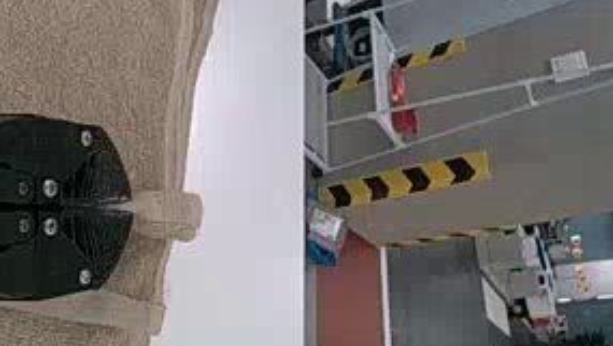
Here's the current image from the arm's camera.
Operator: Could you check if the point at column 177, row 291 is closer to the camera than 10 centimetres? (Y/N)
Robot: N
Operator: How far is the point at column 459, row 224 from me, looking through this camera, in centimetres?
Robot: 251.6 centimetres
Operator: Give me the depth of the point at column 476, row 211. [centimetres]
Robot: 235.6 centimetres
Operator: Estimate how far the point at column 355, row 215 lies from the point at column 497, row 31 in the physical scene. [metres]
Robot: 1.085 metres
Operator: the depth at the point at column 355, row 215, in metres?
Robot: 2.434 metres
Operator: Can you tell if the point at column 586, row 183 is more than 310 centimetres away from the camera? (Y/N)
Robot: N
